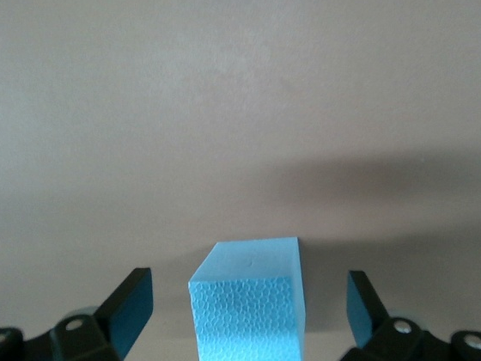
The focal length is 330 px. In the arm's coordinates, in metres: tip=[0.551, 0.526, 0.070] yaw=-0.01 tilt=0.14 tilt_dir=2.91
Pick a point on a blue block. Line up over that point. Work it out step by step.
Blue block: pixel (246, 287)
Where the gripper would land: (272, 231)
Error right in the image ≈ -0.006 m
Error up in the image ≈ -0.011 m
Image right, in the arm's axes = (cos(yaw), sin(yaw)) = (cos(-0.01), sin(-0.01)) = (1.000, -0.010)
Image up, in the arm's axes = (-sin(yaw), cos(yaw)) = (0.010, 1.000)
Move = error right × image right + error up × image up = -0.006 × (1.000, -0.010) + (-0.011) × (0.010, 1.000) = (-0.006, -0.011) m
Goal = tip + move = (0.551, 0.526) + (-0.006, -0.011) = (0.545, 0.515) m
Length of the move = √((-0.006)² + (-0.011)²) = 0.013 m
Lined up to begin with (within 0.02 m)? 0.013 < 0.02, so yes
